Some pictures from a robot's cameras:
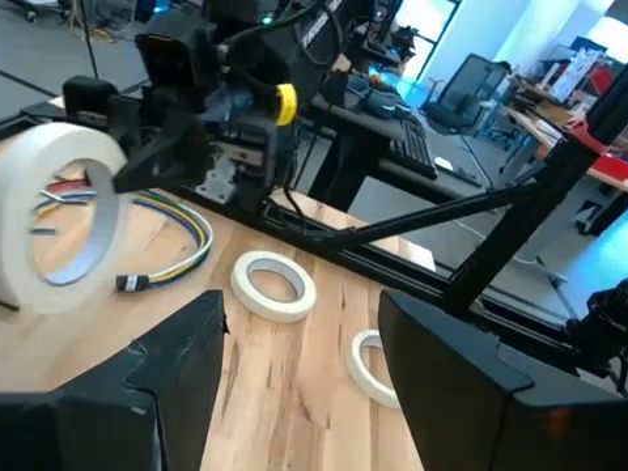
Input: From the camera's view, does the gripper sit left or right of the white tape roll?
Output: Right
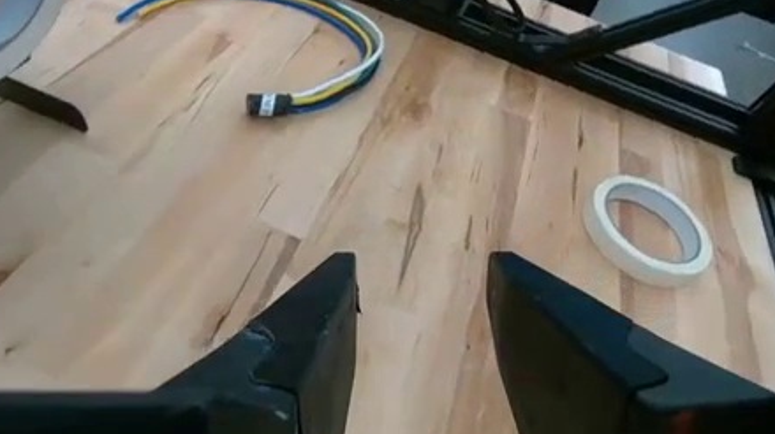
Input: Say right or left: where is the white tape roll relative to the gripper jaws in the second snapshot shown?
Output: Right
